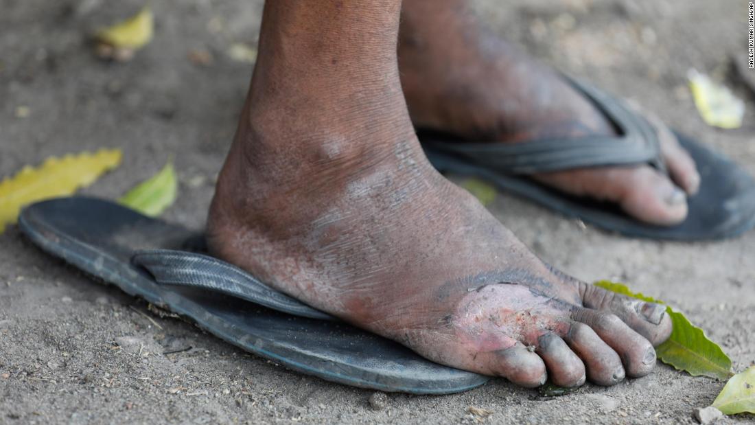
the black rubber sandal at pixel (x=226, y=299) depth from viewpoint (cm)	58.8
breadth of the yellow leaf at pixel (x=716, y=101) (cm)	2.6
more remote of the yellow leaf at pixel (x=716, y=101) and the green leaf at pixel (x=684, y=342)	yellow leaf
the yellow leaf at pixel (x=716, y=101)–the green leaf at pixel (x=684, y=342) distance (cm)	35.4
